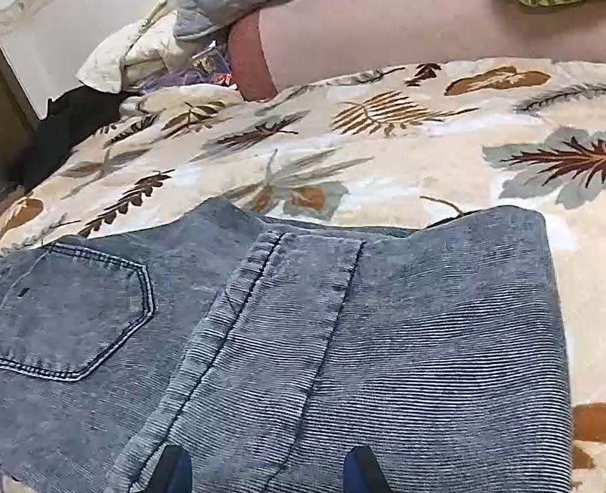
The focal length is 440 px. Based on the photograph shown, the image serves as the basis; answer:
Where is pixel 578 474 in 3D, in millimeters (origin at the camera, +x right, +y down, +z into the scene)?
(105, 76, 123)

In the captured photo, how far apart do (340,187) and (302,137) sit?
0.503 ft

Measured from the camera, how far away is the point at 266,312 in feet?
0.73

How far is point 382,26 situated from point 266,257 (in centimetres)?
56.7

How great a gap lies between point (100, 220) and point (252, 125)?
25.0cm

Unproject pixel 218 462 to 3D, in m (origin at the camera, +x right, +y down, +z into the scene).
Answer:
(-0.033, 0.086, 0.158)

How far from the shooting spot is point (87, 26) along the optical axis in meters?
1.12

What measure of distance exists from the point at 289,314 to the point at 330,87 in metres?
0.52

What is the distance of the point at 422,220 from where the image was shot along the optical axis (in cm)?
29.2

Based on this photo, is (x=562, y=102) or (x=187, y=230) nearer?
(x=187, y=230)

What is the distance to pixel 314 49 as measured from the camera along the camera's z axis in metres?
0.71

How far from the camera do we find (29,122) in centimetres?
124.9

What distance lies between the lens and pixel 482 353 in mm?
165

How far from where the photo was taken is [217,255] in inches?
11.40

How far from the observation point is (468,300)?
0.19 metres

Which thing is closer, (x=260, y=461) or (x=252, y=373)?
(x=260, y=461)

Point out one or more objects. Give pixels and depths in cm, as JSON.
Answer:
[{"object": "pink headboard cushion", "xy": [435, 36], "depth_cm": 62.6}]

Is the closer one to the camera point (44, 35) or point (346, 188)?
point (346, 188)
